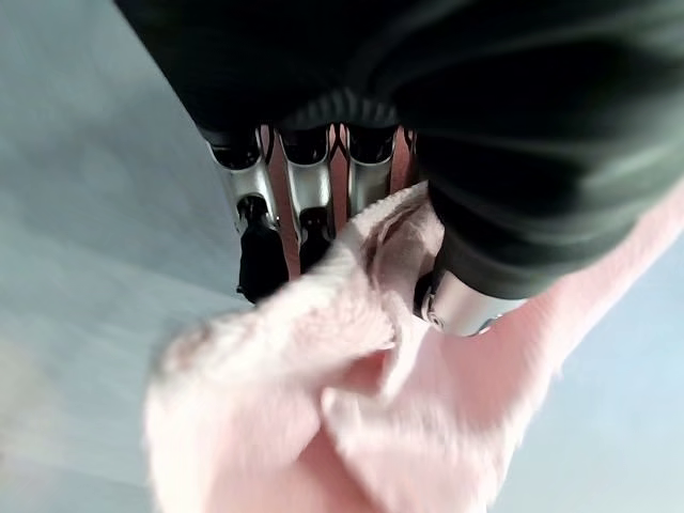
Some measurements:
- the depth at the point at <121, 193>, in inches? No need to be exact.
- Roughly 12 inches.
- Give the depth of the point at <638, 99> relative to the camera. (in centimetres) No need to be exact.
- 5 centimetres or so.
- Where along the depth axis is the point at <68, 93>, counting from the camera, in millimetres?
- Maybe 266 millimetres.
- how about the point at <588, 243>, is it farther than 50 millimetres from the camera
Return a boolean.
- true
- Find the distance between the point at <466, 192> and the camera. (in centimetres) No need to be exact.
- About 7 centimetres from the camera.
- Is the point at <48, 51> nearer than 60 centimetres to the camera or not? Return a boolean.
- true
